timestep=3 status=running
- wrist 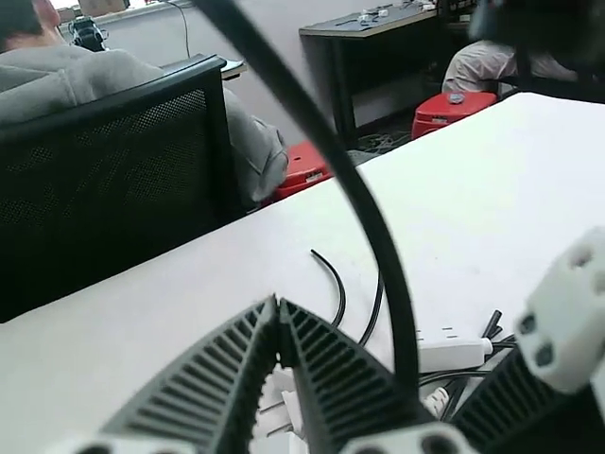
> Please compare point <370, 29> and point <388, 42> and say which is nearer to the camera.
point <370, 29>
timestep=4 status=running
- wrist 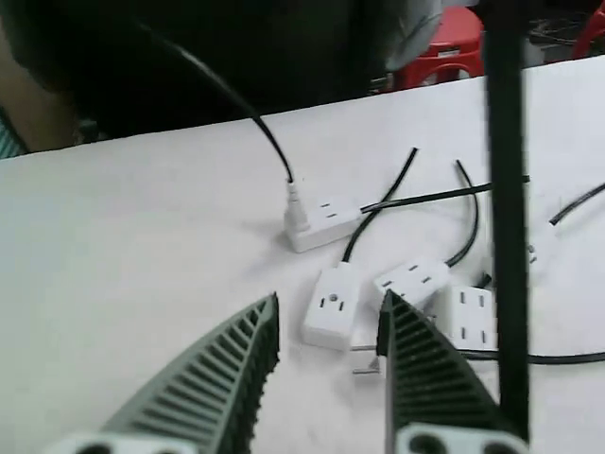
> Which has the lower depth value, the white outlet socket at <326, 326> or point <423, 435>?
point <423, 435>
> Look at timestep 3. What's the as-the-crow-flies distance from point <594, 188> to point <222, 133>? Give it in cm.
approximately 43.4 cm
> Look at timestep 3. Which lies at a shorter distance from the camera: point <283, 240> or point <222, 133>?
point <283, 240>
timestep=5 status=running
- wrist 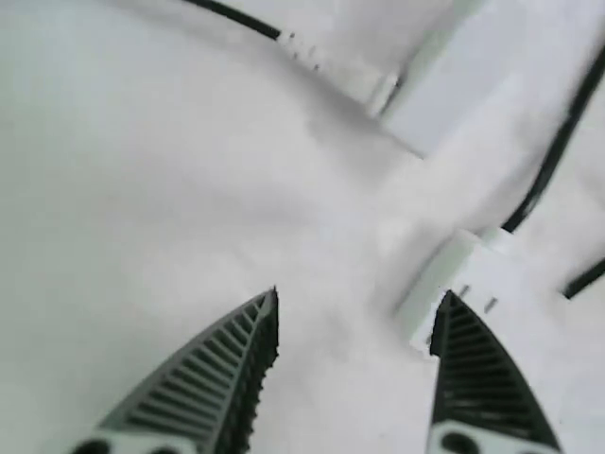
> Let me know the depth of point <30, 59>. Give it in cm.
approximately 13.2 cm
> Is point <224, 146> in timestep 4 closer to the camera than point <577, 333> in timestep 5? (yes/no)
no
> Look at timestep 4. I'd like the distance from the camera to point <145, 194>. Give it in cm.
approximately 30.8 cm
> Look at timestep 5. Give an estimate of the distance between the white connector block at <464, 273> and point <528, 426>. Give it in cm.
approximately 8.2 cm
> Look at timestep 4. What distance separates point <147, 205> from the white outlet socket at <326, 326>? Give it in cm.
approximately 15.3 cm
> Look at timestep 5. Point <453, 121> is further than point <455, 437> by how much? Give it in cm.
approximately 5.2 cm
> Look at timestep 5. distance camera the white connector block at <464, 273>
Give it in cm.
approximately 15.6 cm
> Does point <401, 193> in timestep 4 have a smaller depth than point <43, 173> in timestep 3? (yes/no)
yes
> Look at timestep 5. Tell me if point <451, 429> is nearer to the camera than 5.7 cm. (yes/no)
no
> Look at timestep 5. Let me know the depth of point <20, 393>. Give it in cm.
approximately 18.8 cm
